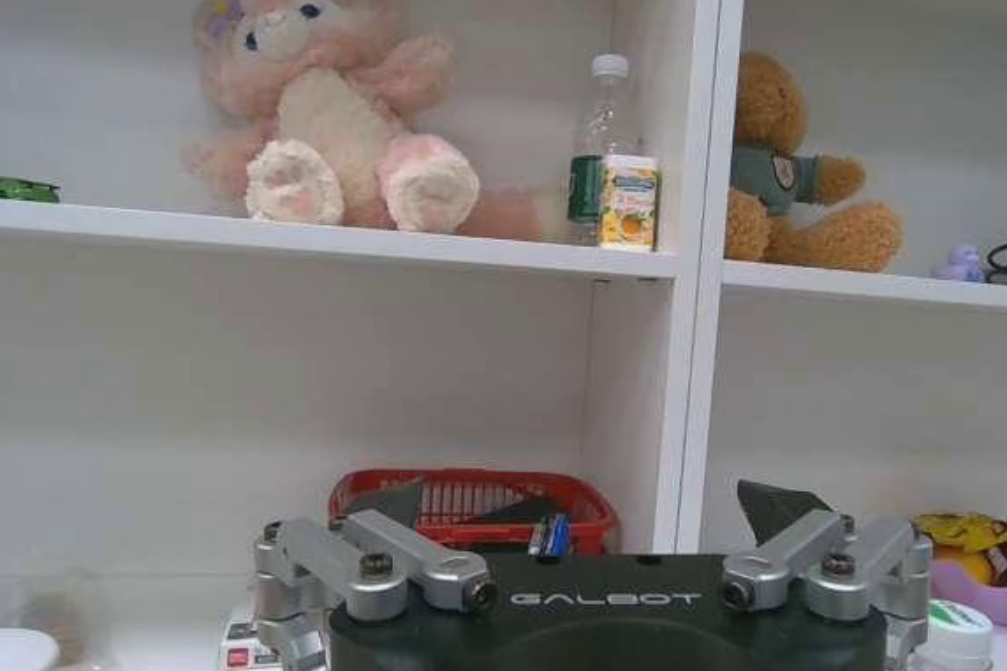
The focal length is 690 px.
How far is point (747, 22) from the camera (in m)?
0.77
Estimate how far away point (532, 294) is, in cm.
74.5
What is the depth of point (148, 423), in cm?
67.9
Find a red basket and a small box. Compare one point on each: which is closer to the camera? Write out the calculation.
Red basket: at (456, 494), depth ≈ 73.4 cm
Small box: at (629, 203), depth ≈ 55.9 cm
Depths: 55.9 < 73.4
Closer to the camera: small box
